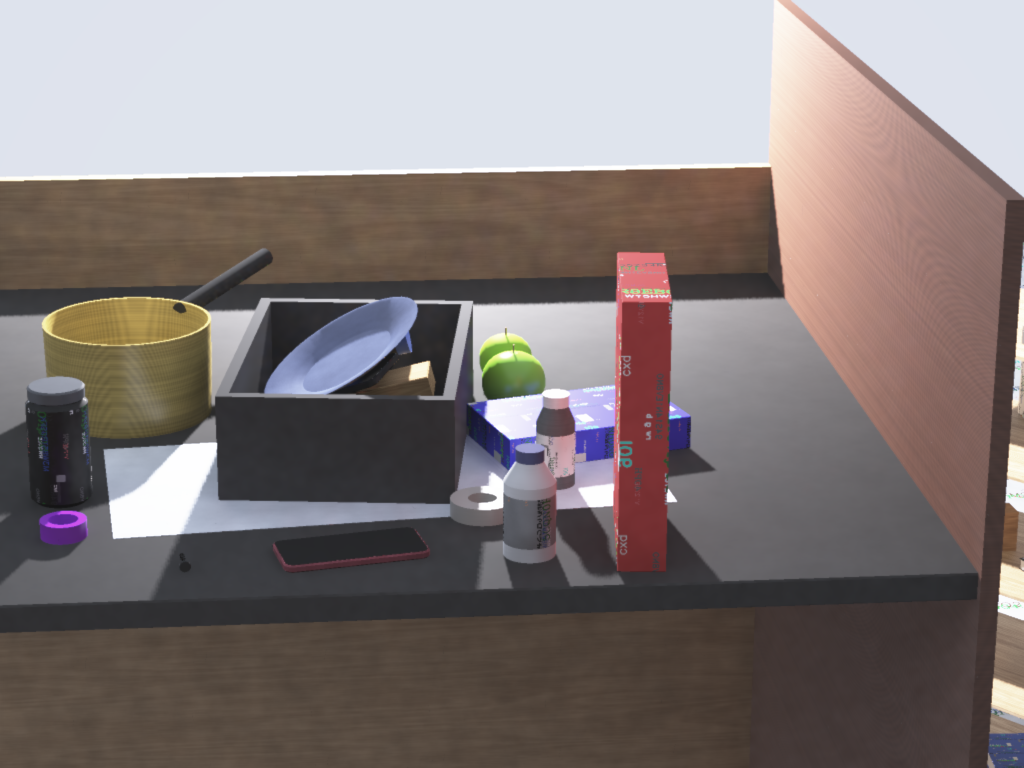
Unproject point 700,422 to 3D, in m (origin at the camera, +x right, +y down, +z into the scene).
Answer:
(0.226, 0.046, 3.021)

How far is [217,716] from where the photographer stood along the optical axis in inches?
149.20

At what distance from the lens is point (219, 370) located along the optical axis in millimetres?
3206

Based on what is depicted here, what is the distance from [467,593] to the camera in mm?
2529

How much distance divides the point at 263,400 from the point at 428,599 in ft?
1.11

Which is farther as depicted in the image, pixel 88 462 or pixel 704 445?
pixel 704 445

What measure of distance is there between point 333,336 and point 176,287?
69.7 centimetres

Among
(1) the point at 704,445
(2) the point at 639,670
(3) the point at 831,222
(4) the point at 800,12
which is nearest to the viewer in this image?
(1) the point at 704,445

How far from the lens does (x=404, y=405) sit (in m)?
2.72

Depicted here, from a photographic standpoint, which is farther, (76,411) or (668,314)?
(76,411)

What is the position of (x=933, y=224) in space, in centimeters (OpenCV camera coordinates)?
(45.4, -17.2, 271.8)

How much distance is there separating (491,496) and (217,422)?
1.011 ft

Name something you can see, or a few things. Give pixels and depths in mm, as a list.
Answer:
- bottle (557, 436): 2780 mm
- jar (58, 442): 2712 mm

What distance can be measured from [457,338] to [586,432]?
193mm

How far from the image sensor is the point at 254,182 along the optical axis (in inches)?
139.36

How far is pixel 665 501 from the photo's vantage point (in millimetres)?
2551

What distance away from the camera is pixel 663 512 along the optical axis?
2555 millimetres

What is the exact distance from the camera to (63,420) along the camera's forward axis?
2706 mm
